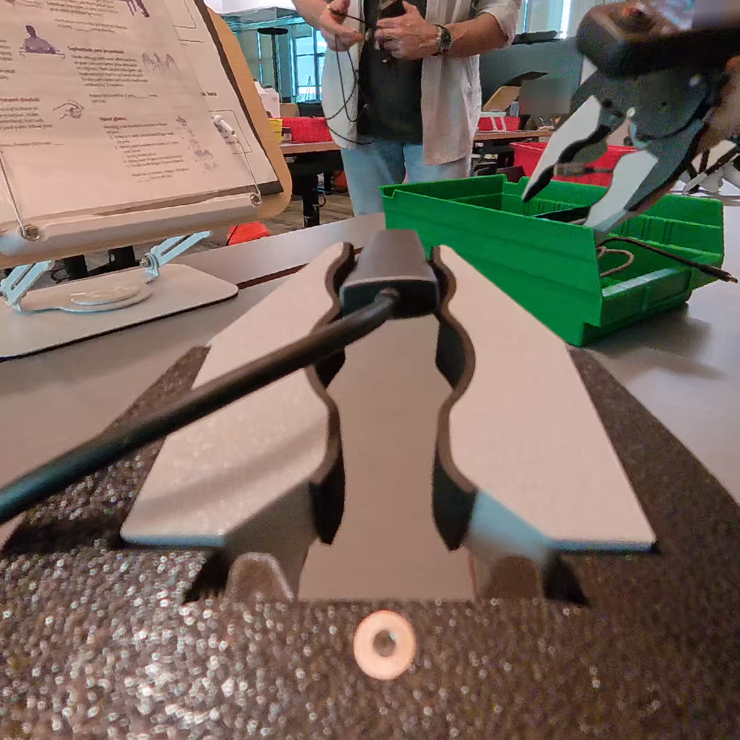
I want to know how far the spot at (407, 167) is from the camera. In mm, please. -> approx. 1388 millimeters
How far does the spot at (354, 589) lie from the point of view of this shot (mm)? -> approx. 218 millimeters
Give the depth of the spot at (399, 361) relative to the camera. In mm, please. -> approx. 391 millimeters
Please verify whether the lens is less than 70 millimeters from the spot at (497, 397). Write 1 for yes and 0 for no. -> 0
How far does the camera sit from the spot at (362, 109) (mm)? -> approx. 1266 millimeters
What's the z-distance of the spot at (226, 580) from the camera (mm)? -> approx. 69 millimeters
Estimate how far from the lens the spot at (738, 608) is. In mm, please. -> approx. 59 millimeters
